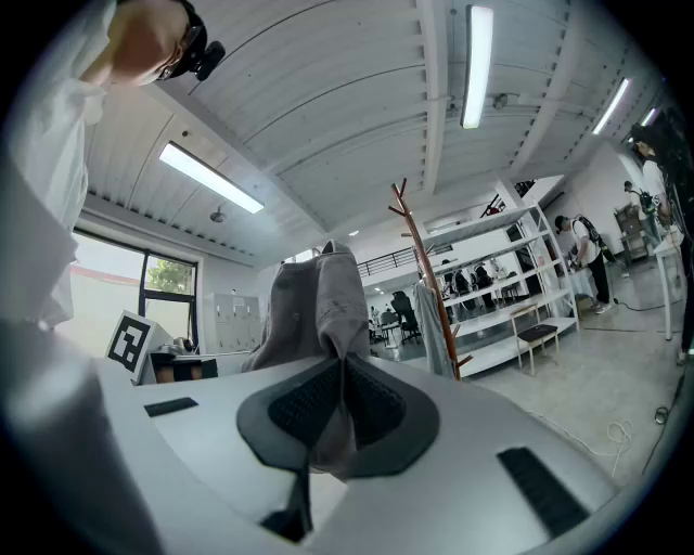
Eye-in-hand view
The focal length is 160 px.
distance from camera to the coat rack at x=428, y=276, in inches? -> About 26.3 in
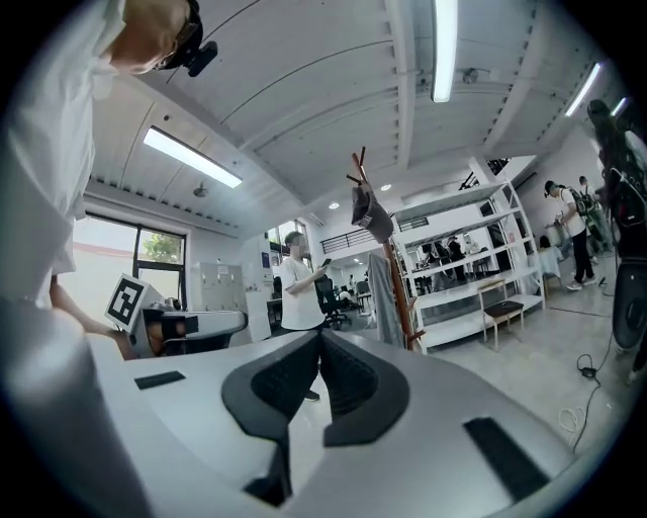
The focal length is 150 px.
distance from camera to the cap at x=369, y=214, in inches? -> About 23.0 in
